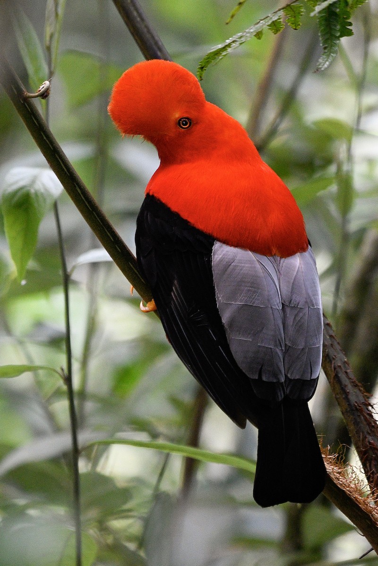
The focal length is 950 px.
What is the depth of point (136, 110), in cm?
63.9
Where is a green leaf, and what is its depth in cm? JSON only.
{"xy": [185, 452], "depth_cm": 57.5}
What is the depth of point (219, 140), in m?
0.67
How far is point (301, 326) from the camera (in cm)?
59.2
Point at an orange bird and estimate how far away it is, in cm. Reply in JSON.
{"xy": [230, 270], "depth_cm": 60.2}
